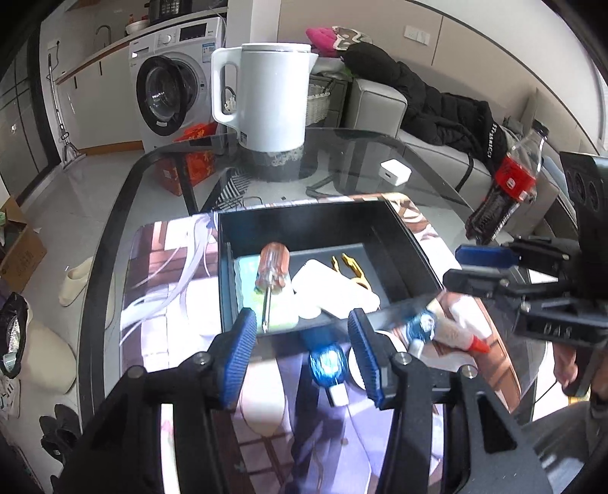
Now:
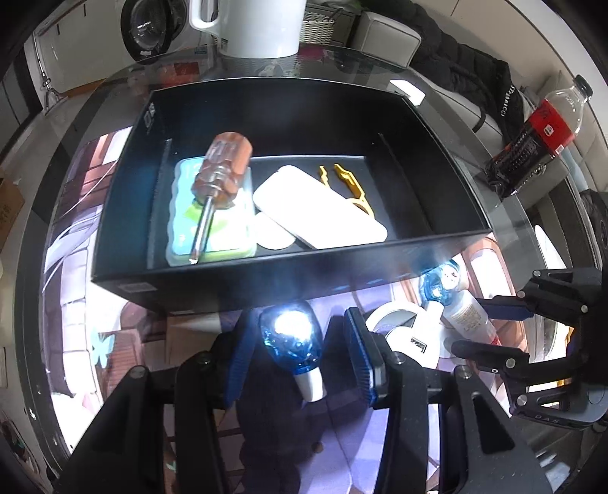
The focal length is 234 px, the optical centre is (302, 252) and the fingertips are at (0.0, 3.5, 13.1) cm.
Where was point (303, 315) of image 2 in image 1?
[336, 352]
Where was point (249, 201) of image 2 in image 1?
[290, 286]
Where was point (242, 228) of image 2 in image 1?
[288, 306]
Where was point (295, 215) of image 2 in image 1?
[320, 294]
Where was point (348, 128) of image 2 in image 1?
[349, 226]
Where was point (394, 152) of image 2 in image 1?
[382, 240]
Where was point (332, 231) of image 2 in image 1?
[344, 303]
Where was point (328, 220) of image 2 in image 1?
[341, 296]
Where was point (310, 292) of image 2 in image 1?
[339, 341]
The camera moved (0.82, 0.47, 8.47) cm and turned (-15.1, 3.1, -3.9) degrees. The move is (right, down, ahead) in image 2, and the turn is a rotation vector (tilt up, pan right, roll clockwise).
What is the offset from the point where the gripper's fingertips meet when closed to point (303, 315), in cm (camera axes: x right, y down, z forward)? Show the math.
In image 1: (336, 352)
Lens distortion: too large to triangulate
Depth: about 11.4 cm
Right of the camera = (x - centre x) * depth / focal length = (303 - 302) * 11.4 / 234 = 0.0 cm
Down from the camera = (y - centre y) * depth / focal length = (315 - 252) * 11.4 / 234 = 3.1 cm
Offset = (right, down, depth) - fingertips = (0.0, 3.1, 11.4) - (0.0, 3.5, 13.1) = (0.0, -0.4, -1.7) cm
If I closed now, would that point be between the fingertips? yes
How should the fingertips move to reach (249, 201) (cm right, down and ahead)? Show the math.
In image 1: (290, 286)
Lens distortion: small
With the camera's turn undone = (290, 286) rotated by (15.1, -3.1, 3.9) degrees = (277, 223)
Shift in x = 277 - 249 = 28 px
Pixels from centre = 277 - 302 = -25 px
Depth = (focal length * move right - pixels from centre * move ahead) / shift = (234 * 0.82 - (-25) * 8.47) / 28 = (191.88 - (-211.75)) / 28 = 403.63 / 28 = 14.4 cm
Right of the camera: about -3.4 cm
Down from the camera: about -3.3 cm
Offset = (right, down, depth) - fingertips = (-3.4, -3.3, 14.4) - (0.0, 3.5, 13.1) = (-3.4, -6.8, 1.3) cm
If I closed now, would that point be between the fingertips? no
